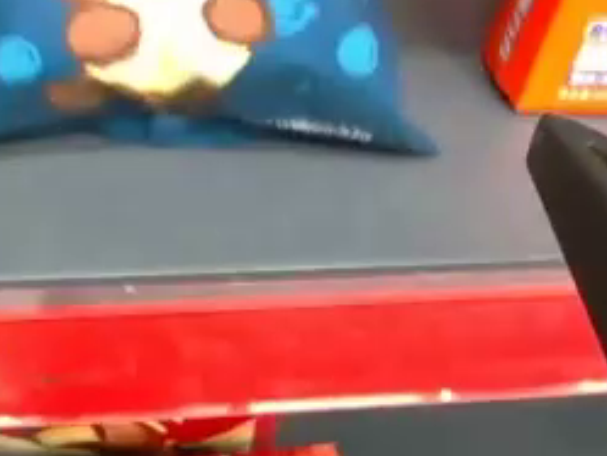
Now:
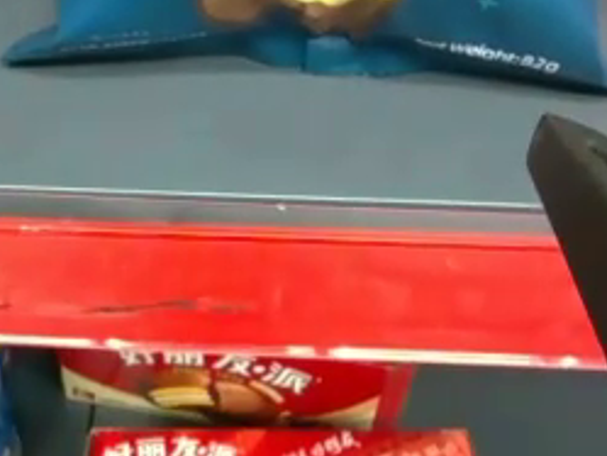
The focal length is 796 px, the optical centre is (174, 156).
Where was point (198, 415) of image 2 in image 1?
[85, 452]
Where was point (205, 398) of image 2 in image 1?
[91, 435]
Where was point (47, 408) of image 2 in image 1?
out of view
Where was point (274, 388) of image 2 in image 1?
[156, 420]
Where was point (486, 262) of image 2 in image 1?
[315, 318]
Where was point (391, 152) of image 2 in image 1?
[229, 222]
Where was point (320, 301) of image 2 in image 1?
[172, 365]
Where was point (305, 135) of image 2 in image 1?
[152, 210]
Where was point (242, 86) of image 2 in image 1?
[93, 165]
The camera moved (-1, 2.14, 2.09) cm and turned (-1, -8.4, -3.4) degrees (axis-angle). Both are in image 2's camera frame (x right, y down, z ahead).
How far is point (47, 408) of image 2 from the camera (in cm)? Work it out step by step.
Same point in image 1: out of view, so can't triangulate
Estimated depth ~ 61.3 cm
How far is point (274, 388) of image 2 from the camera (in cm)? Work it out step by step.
Same point in image 1: (156, 420)
Lens distortion: small
Corrected for the turn = (156, 420) rotated by (1, 8.4, 3.4) degrees = (258, 408)
Disparity in y = 408 - 388 = 20 px
Pixels from centre = 408 - 156 = 252 px
Depth = (focal length * move down - pixels from centre * move ahead) / disparity = (796 * 2.14 - 252 * 2.09) / 20 = (1703.44 - 526.68) / 20 = 1176.76 / 20 = 58.8 cm
